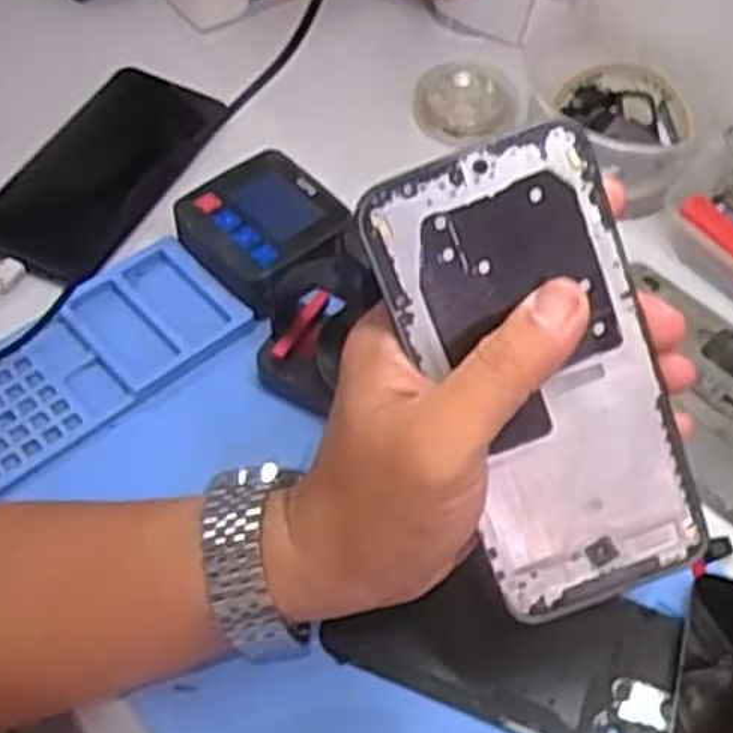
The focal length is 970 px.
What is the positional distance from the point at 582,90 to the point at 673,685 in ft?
1.163

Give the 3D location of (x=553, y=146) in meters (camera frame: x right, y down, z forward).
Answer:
(0.056, -0.065, 0.289)

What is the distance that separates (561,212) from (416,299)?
0.169ft

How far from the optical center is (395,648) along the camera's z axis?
0.393 meters

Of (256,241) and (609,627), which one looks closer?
(609,627)

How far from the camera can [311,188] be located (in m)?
0.503

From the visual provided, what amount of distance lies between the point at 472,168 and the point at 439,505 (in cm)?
10.0

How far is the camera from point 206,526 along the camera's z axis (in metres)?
0.336

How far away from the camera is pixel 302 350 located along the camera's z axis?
45.0cm

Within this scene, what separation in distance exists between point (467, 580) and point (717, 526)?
0.388 feet

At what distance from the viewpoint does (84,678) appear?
0.345 m

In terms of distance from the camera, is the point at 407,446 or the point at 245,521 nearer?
the point at 407,446

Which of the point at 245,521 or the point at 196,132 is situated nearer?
the point at 245,521

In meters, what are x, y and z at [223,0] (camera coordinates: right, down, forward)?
(-0.092, -0.235, 0.639)

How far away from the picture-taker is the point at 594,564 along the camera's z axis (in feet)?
1.084

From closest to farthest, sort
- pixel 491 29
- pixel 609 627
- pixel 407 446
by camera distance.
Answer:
pixel 407 446, pixel 609 627, pixel 491 29

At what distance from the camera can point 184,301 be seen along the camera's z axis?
0.488m

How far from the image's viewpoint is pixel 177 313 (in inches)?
19.07

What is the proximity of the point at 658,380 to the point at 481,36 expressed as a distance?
1.272 ft

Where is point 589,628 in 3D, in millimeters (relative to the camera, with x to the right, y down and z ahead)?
(93, 110, 397)

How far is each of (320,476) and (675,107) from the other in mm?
359

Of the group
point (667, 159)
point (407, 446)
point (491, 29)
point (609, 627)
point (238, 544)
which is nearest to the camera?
point (407, 446)

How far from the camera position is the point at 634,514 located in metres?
0.323
